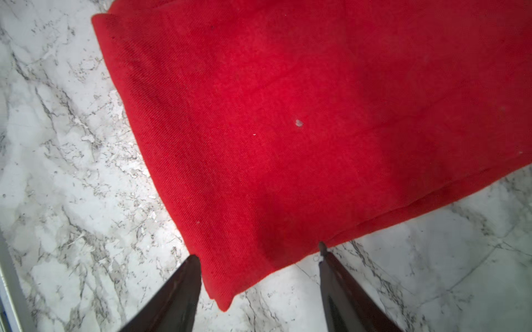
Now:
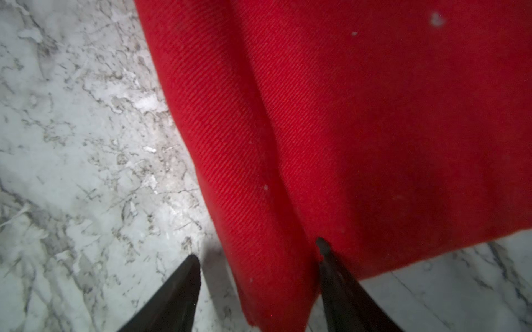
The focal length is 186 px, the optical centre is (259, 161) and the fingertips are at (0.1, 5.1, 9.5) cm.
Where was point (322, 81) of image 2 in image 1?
[239, 159]
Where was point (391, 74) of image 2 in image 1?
[276, 152]
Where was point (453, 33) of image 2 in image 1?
[308, 129]
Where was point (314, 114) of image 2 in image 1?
[236, 177]
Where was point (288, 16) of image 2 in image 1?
[219, 127]
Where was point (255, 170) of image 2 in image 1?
[203, 209]
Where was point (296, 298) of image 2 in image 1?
[232, 282]
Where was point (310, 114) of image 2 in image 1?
[234, 177]
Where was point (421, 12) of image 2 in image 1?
[289, 120]
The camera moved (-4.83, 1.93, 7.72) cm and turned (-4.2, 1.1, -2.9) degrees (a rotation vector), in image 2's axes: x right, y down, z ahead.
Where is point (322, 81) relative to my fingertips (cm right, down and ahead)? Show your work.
Same point in image 1: (239, 159)
Lens distortion: small
With the camera's turn undone = (239, 159) rotated by (4.2, -1.1, 2.9) degrees = (236, 144)
Disparity in x = 236 - 322 = -86 px
Pixels from centre = 236 - 259 = -23 px
Depth = (focal length · move right - pixels from centre · move ahead) / disparity = (186 · (-4.83) - (-23) · 7.72) / (-86) = (-898.38 - (-177.56)) / (-86) = -720.82 / (-86) = 8.4 cm
Right of the camera ≈ 2.8 cm
Down from the camera ≈ -3.4 cm
Offset = (right, down, depth) - fingertips = (2.8, -3.4, 8.4) - (0.1, 5.1, 9.5) = (2.7, -8.5, -1.1) cm
If I closed now, would that point be between the fingertips? no
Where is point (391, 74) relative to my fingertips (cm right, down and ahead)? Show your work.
Same point in image 1: (276, 152)
Lens distortion: small
With the camera's turn undone = (276, 152) rotated by (4.2, -1.1, 2.9) degrees = (273, 139)
Disparity in x = 273 - 391 = -118 px
Pixels from centre = 273 - 259 = 14 px
Depth = (focal length · move right - pixels from centre · move ahead) / disparity = (186 · (-4.83) - 14 · 7.72) / (-118) = (-898.38 - 108.08) / (-118) = -1006.46 / (-118) = 8.5 cm
Right of the camera ≈ 6.1 cm
Down from the camera ≈ -3.8 cm
Offset = (right, down, depth) - fingertips = (6.1, -3.8, 8.5) - (0.1, 5.1, 9.5) = (6.0, -8.9, -1.0) cm
If I closed now, would that point be between the fingertips? no
